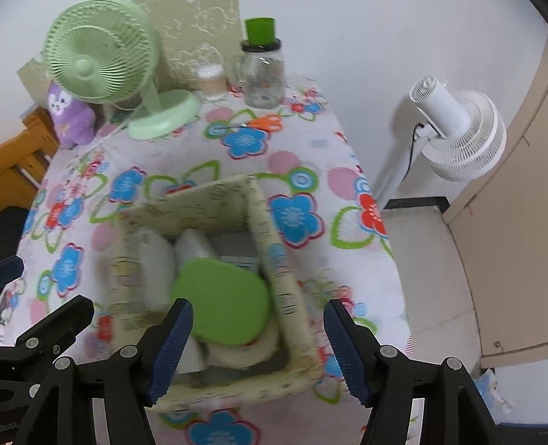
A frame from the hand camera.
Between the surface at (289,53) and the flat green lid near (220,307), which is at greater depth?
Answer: surface at (289,53)
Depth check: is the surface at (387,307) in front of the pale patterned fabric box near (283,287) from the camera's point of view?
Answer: no
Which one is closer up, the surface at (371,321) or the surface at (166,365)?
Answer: surface at (166,365)
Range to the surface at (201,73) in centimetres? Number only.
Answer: 42.3
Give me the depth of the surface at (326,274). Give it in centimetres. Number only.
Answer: 28.2
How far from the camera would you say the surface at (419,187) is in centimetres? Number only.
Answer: 104.8
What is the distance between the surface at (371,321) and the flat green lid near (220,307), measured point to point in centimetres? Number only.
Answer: 17.4
